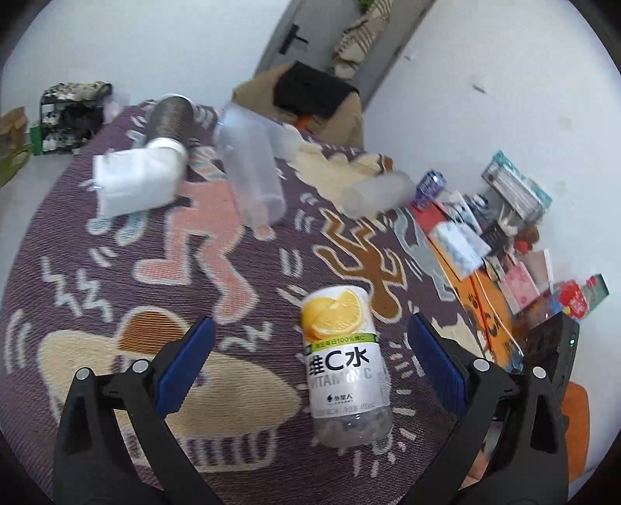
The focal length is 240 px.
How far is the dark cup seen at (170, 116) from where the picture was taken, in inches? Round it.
Around 10 inches.
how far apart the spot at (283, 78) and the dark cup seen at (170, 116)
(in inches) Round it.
Around 31 inches.
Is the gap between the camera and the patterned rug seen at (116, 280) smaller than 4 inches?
No.
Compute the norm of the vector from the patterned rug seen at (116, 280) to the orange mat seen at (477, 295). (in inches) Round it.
Around 27 inches.
